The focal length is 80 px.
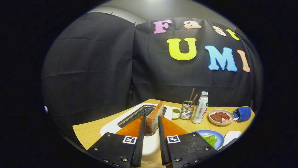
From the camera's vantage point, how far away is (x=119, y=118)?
0.168 m

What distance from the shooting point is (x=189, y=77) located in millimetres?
630

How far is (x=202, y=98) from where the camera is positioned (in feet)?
0.982

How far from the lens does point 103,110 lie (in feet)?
2.027

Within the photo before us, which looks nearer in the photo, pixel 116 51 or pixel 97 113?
pixel 97 113

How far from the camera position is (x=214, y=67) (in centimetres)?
49.5

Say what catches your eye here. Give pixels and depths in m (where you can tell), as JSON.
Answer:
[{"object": "rolled blue cloth", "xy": [242, 113]}, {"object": "green cap", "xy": [204, 93], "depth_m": 0.290}, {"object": "leafy greens", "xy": [210, 140]}, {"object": "blue plate", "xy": [220, 137]}, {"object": "white dish", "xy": [231, 135]}, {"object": "light wooden counter", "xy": [90, 132]}]

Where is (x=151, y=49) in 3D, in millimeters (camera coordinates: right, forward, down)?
(8, 787, -475)

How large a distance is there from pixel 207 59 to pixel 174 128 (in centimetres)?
75.1

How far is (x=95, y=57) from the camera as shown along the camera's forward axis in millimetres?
503

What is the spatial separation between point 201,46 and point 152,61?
0.582m

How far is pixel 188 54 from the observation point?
61.3cm

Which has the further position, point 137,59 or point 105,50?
point 137,59

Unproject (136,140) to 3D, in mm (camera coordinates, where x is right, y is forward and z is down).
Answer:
(-17, 60, 71)

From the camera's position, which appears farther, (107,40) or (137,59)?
(137,59)

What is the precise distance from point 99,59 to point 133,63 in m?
0.465

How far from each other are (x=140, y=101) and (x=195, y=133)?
90.6 cm

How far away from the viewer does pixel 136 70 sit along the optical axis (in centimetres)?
90.7
